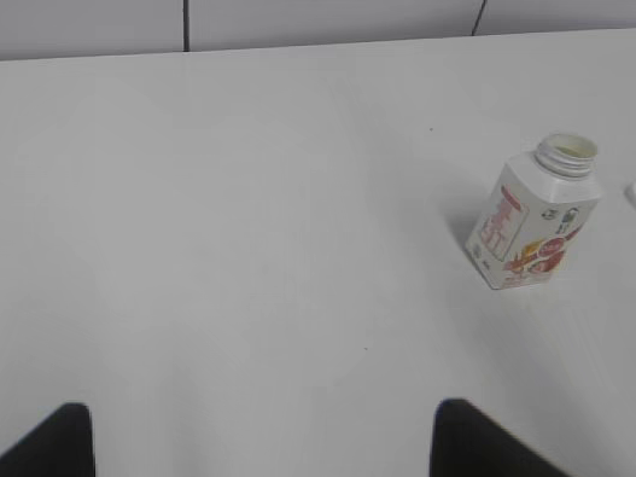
Q: Tell the distance of the fingers tips to the bottle. Roughly is fine.
A: 37 cm
